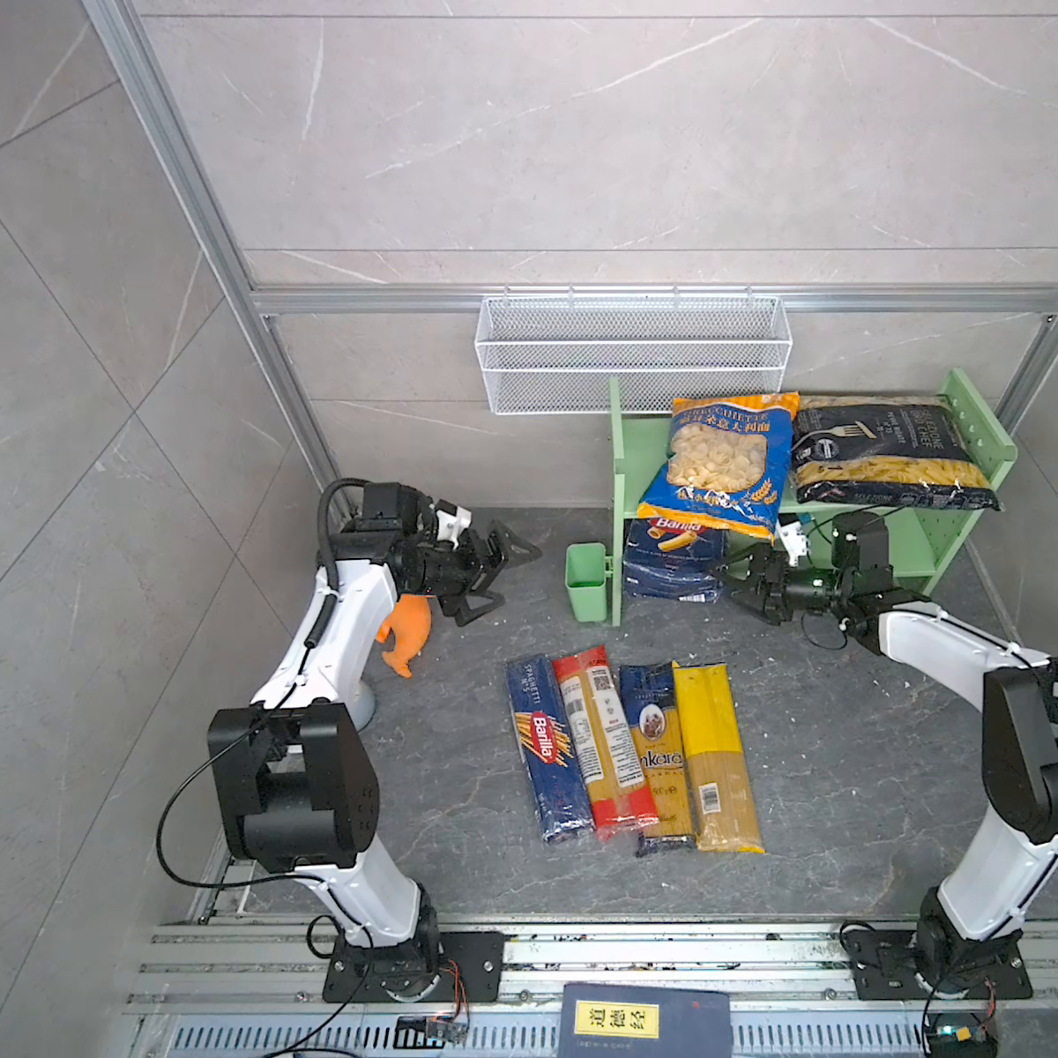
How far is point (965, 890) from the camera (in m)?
0.628
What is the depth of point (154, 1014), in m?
0.724
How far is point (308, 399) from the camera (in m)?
1.081
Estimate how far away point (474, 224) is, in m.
0.860
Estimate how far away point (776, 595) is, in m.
0.792
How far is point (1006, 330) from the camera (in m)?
0.993
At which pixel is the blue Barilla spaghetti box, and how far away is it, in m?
(544, 721), 0.908 m
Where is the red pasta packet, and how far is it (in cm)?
(618, 791), 85.4 cm
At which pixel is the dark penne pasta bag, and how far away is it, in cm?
(851, 451), 83.5 cm
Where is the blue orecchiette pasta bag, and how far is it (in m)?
(727, 458), 0.823 m
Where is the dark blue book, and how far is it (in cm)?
(596, 1020), 70.3 cm
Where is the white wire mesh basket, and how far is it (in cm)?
(522, 339), 93.5 cm
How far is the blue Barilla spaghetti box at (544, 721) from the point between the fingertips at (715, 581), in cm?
31.1
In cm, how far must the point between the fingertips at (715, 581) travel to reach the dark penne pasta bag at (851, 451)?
24.5
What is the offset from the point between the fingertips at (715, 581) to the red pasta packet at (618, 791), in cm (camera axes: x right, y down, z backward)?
-13.3, 27.8, 2.8
